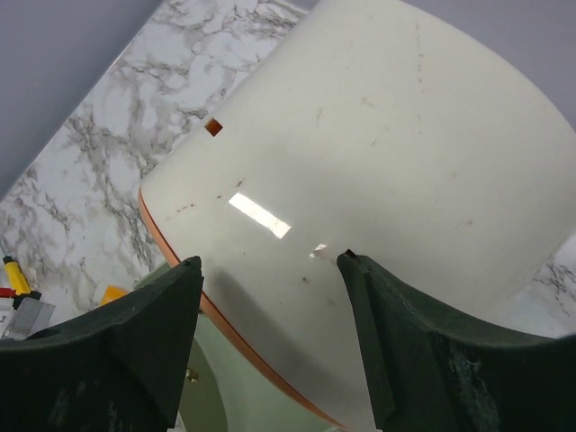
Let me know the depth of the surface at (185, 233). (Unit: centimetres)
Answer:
~16.5 centimetres
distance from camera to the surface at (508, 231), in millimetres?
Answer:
~147 millimetres
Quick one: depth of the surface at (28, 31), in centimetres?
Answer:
~56.6 centimetres
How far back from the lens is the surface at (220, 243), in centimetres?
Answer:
~15.9 centimetres
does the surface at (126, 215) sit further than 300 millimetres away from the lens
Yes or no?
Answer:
Yes
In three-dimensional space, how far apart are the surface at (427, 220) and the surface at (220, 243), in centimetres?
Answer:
~9.0 centimetres
